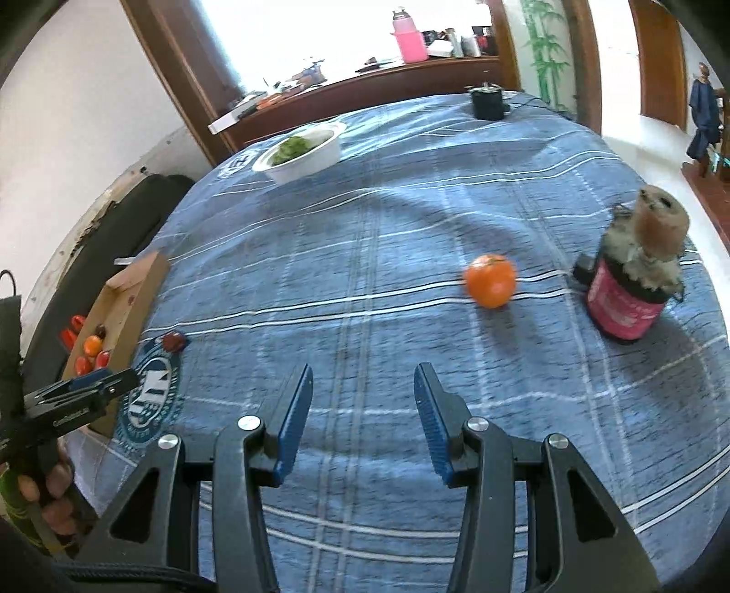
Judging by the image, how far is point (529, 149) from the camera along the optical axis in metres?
0.253

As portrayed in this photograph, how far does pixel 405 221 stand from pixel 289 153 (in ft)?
0.682

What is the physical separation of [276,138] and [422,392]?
708 millimetres

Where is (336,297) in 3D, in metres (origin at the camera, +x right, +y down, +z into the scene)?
(-0.018, -0.003, 0.212)

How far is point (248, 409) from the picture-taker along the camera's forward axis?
0.567 feet

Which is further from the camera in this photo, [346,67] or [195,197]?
[346,67]

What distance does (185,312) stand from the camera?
0.278m

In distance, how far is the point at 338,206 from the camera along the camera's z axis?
0.295m

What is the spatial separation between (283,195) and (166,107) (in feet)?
5.083

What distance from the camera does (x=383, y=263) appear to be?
8.58 inches

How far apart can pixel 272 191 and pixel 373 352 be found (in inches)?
11.54

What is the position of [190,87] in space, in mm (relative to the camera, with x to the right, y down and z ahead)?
(-874, -1092, 923)

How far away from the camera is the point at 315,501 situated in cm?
12.3

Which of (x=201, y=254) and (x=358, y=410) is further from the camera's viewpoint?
(x=201, y=254)

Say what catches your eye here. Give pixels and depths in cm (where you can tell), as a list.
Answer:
- black cup (487, 104): 33.1 cm
- orange tangerine (491, 279): 15.1 cm
- pink jar (628, 297)

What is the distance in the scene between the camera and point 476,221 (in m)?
0.208

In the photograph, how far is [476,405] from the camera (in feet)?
0.429

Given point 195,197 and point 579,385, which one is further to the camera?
point 195,197
